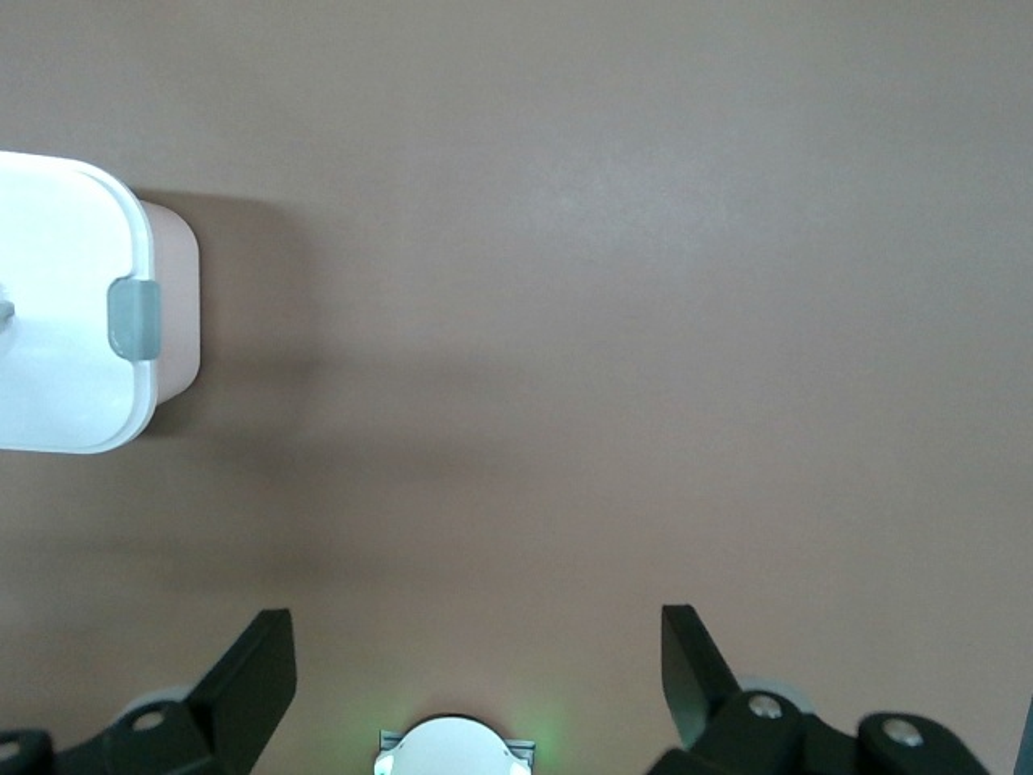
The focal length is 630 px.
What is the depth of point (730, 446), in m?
0.672
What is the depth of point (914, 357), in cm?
65.0
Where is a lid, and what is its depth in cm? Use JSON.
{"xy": [81, 314], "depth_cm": 49.5}
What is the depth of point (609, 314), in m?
0.646
